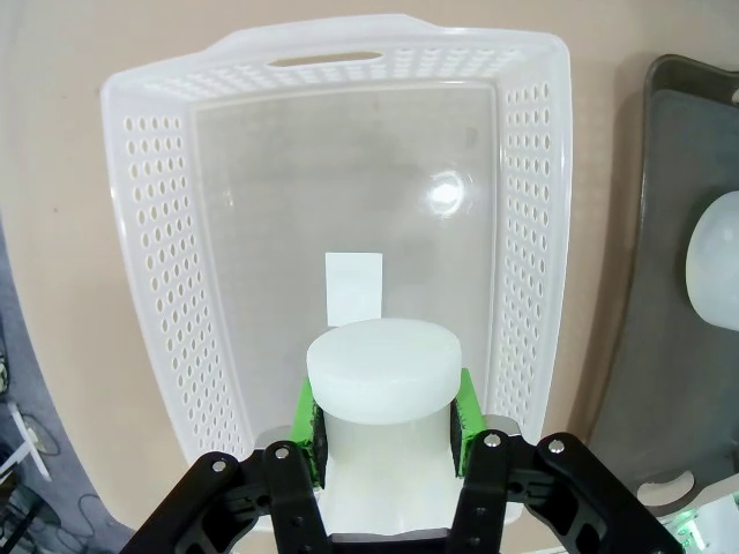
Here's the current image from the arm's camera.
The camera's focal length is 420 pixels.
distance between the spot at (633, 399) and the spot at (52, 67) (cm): 51.1
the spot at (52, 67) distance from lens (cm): 20.6
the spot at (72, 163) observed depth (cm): 23.3
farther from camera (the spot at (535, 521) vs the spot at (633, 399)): spot at (535, 521)
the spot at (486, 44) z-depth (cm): 14.7
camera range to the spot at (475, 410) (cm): 12.1
